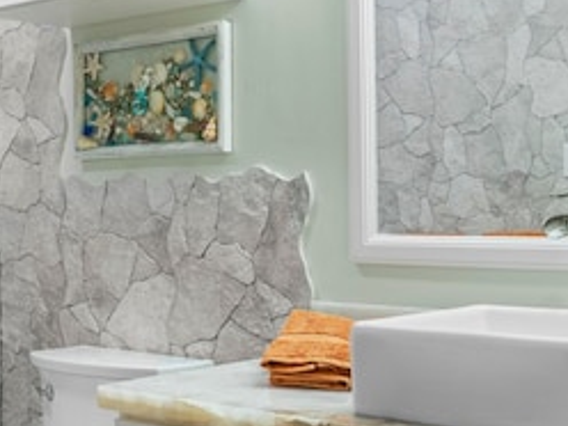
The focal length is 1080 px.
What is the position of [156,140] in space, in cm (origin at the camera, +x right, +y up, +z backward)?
(-30, 17, -252)

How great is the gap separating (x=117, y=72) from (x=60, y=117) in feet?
0.91

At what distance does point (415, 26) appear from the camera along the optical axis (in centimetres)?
208

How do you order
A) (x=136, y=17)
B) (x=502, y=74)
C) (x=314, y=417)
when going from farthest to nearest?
(x=136, y=17)
(x=502, y=74)
(x=314, y=417)

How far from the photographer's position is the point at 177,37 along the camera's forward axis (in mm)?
2460

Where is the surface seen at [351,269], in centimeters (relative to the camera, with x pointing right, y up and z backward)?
(14, -11, -218)

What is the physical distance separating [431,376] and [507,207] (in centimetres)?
58

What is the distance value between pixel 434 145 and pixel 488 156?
119 mm

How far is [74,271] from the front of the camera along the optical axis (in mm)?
2747

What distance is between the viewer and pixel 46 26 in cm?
281

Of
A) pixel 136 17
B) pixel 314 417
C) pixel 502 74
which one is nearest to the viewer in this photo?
pixel 314 417

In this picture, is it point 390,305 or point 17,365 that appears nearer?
point 390,305

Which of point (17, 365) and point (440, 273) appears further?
point (17, 365)

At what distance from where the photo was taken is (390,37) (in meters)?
2.12

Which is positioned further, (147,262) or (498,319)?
(147,262)

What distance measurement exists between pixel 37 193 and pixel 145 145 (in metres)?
0.46

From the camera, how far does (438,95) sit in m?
2.05

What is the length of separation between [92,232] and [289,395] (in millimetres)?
1087

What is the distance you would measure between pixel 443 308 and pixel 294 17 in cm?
70

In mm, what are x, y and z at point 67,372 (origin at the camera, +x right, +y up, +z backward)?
(-493, -362, -2461)

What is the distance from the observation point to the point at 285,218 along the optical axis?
2.29 metres

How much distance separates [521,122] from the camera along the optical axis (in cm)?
194

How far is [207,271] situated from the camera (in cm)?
243
